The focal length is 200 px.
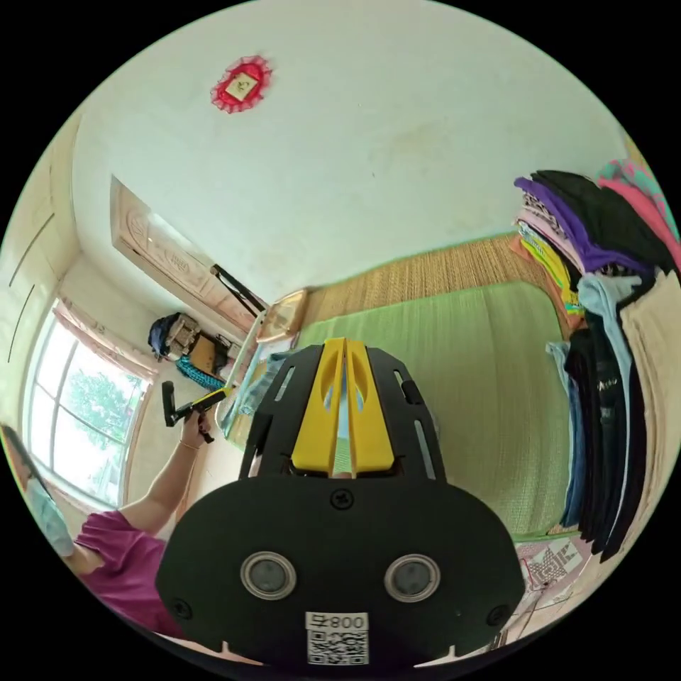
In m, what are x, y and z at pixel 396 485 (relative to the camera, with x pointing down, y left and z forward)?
(0.039, -0.015, 0.048)

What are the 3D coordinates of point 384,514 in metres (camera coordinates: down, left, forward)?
(0.044, -0.011, 0.041)

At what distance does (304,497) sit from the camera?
44 millimetres

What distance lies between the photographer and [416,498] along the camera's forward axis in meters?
0.044

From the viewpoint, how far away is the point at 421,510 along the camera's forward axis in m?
0.041

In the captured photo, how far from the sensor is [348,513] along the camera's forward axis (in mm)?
41

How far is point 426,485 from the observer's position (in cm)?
4.7

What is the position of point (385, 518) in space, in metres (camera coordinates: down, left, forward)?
(0.045, -0.011, 0.040)

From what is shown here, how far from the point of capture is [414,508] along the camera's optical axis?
42mm

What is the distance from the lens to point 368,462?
2.37 inches

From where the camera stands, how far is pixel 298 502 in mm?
43

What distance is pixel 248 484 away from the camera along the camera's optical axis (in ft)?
0.149
